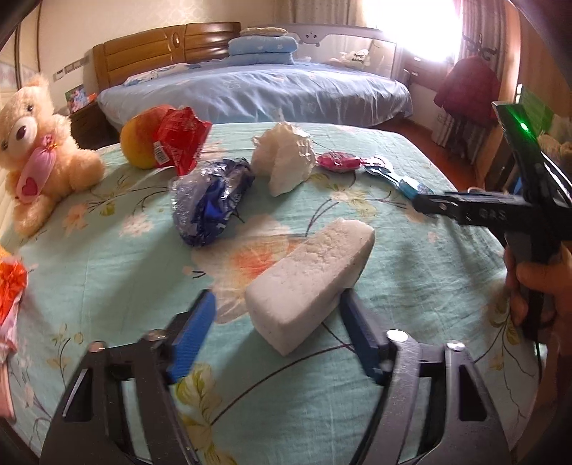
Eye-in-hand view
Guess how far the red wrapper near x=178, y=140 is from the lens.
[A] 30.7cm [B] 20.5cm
B
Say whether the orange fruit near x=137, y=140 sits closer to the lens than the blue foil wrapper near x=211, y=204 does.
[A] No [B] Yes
A
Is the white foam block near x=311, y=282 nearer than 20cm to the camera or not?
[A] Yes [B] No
A
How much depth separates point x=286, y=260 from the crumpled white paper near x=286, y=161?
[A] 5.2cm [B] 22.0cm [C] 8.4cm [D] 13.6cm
C
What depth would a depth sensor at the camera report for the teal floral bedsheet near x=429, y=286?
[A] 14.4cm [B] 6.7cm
A
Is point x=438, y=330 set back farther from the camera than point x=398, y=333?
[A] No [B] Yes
B
